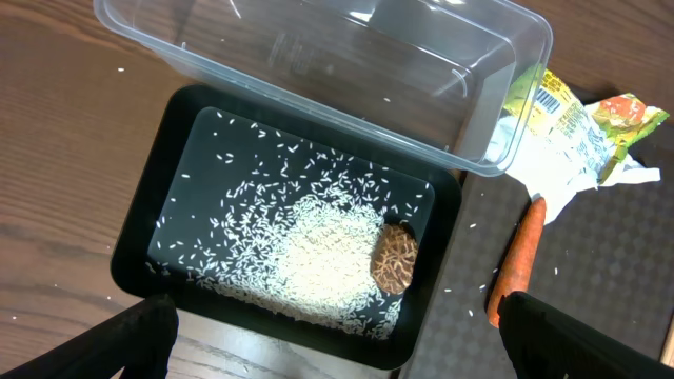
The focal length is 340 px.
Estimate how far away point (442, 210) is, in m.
0.337
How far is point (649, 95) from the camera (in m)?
0.374
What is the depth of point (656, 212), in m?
0.369
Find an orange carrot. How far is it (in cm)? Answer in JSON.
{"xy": [518, 263], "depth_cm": 33.3}
